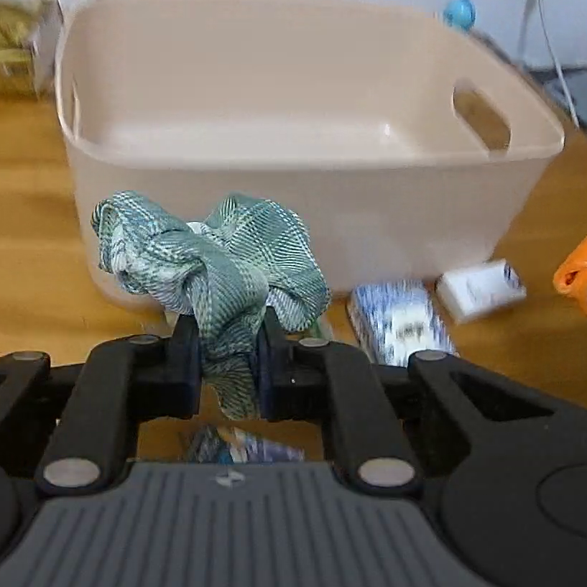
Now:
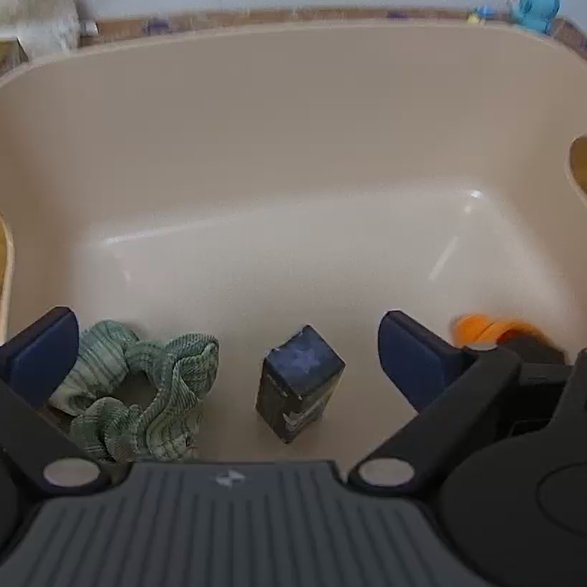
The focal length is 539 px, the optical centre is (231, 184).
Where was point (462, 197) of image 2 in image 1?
[378, 130]
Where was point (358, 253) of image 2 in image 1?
[303, 155]
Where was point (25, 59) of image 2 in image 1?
[61, 14]
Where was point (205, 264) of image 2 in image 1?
[196, 152]
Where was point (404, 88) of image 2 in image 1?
[340, 46]
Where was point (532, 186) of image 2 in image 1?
[429, 122]
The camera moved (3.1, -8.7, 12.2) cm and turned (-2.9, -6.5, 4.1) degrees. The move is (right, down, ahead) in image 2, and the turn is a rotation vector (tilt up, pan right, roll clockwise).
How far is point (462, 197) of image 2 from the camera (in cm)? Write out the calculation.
Match in image 1: (378, 130)
Lens distortion: too large to triangulate
Estimated depth ~ 30.8 cm
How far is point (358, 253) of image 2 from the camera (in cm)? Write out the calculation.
Match in image 1: (303, 155)
Lens distortion: small
With the camera's turn undone = (303, 155) rotated by (2.9, 6.5, -4.1) degrees = (364, 119)
Disparity in y = 119 - 253 = -134 px
Pixels from centre = 119 - 184 = -65 px
Depth = (focal length * move down - pixels from centre * move ahead) / disparity = (539 * (-8.7) - (-65) * 12.2) / (-134) = (-4689.3 - (-793)) / (-134) = -3896.3 / (-134) = 29.1 cm
